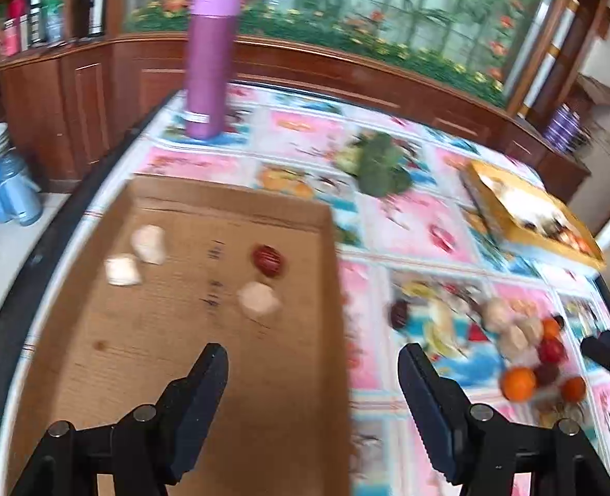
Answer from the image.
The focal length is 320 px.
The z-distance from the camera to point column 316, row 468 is 17 cm.
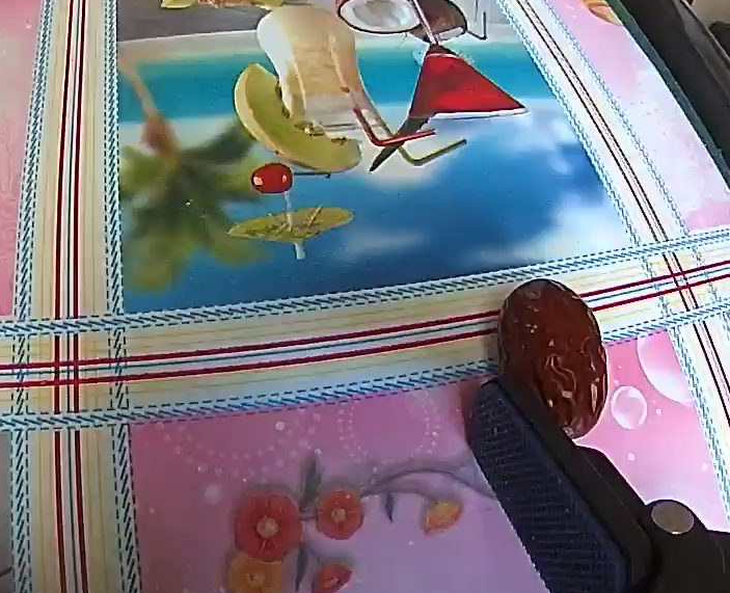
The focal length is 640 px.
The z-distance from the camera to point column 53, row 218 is 13 cm.
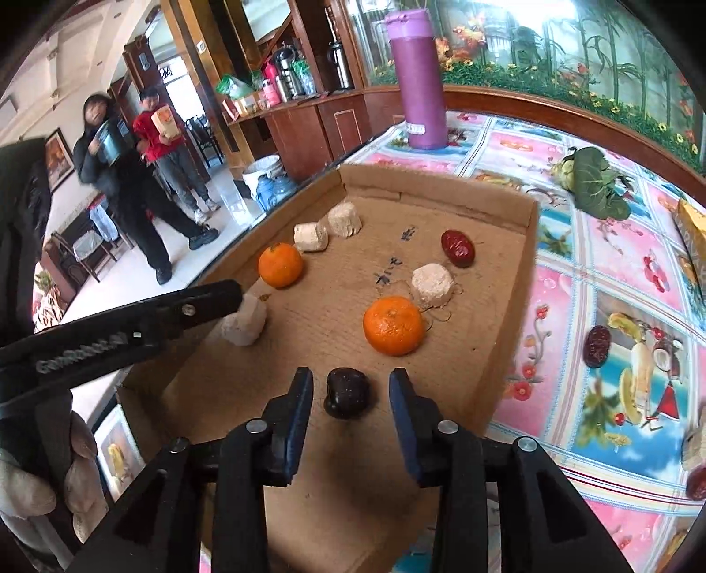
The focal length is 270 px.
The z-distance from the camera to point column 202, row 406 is 16 cm.
